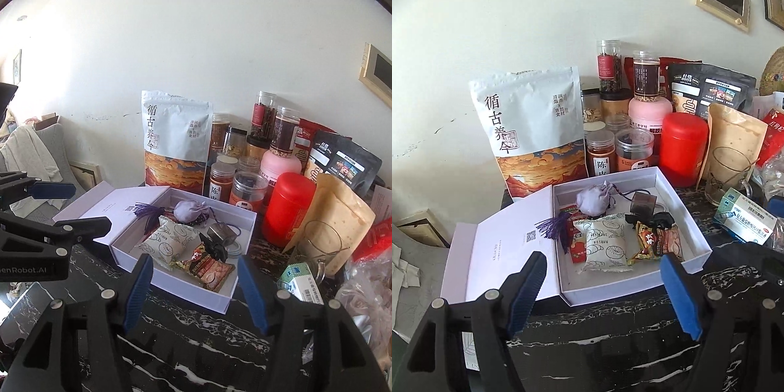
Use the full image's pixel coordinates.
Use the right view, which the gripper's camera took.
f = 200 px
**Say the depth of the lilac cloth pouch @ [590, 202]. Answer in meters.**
Somewhere near 0.358 meters.

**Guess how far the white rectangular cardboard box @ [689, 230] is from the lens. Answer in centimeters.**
It's roughly 31.0 centimeters from the lens.

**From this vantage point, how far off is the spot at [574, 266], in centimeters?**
About 32.5 centimeters.

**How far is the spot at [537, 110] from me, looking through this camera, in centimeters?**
Its depth is about 32.2 centimeters.

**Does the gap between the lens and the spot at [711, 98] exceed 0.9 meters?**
nope

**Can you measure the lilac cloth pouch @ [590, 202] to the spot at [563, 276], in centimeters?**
Straight line: 14.0 centimeters.

